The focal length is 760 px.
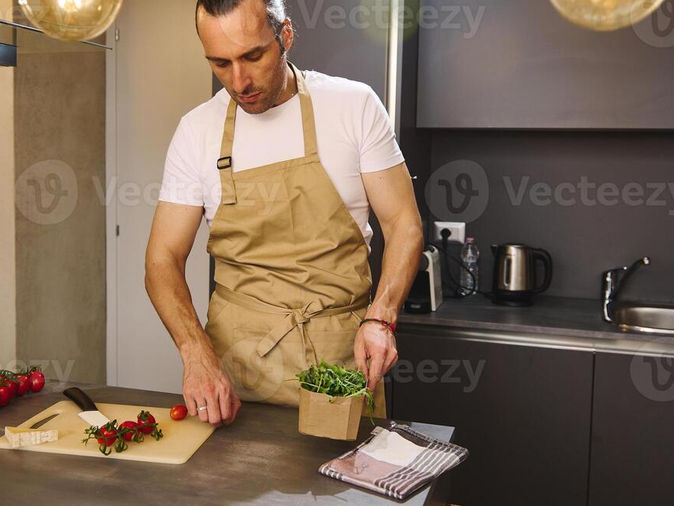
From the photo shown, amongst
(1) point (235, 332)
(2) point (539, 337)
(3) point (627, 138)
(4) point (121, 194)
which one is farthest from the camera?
(4) point (121, 194)

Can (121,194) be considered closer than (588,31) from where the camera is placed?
No

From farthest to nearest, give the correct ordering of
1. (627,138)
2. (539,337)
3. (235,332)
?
(627,138)
(539,337)
(235,332)

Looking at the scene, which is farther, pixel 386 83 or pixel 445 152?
pixel 445 152

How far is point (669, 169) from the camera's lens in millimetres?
3204

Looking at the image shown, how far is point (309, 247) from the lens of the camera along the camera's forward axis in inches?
74.8

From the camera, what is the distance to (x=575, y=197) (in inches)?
130

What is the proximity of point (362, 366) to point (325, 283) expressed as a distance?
333 mm

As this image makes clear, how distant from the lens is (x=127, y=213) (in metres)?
4.03

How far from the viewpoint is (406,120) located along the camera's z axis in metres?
2.93

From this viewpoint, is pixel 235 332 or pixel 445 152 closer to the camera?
pixel 235 332

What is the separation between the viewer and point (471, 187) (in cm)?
340

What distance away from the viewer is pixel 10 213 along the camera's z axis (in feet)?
11.0

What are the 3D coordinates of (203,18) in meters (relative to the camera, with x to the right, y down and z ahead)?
(-0.31, -0.54, 1.72)

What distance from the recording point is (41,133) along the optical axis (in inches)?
137

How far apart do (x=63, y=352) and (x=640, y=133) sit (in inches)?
113

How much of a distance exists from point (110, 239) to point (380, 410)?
8.55 feet

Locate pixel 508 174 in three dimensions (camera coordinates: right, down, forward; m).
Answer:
(0.76, -0.35, 3.36)

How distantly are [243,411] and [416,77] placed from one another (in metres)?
1.81

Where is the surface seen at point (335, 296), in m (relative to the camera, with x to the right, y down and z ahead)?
(-0.01, 0.11, 1.90)

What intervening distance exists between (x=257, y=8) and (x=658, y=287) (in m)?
2.27

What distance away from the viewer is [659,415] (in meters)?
2.62

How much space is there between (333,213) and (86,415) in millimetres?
760
